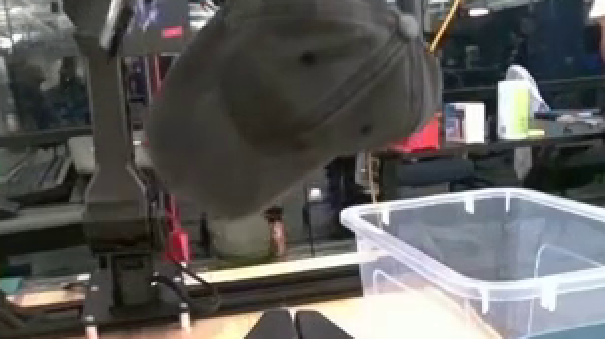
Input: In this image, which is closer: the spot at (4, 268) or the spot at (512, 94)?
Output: For the spot at (4, 268) versus the spot at (512, 94), closer to the camera is the spot at (4, 268).
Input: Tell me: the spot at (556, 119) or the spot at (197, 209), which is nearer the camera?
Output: Measured from the camera, the closer of the spot at (556, 119) and the spot at (197, 209) is the spot at (197, 209).
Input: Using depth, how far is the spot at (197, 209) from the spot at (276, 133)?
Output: The segment joining the spot at (197, 209) and the spot at (276, 133) has a length of 9.1cm.
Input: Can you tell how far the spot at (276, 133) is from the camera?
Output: The estimated depth of the spot at (276, 133) from the camera is 46.2cm.
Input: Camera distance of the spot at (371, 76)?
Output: The spot at (371, 76) lies at roughly 45.5cm from the camera.
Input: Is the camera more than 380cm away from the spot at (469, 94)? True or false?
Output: false
